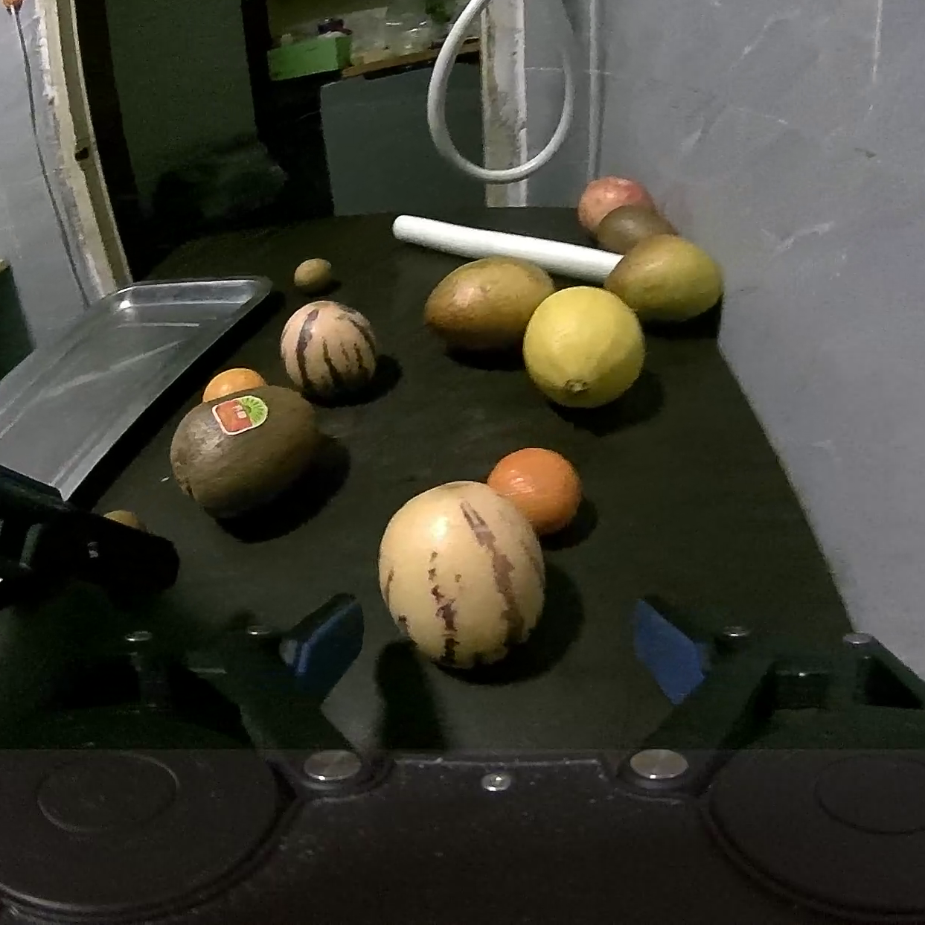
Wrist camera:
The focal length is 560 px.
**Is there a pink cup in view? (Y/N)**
N

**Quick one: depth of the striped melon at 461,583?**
0.141 m

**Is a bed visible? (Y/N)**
N

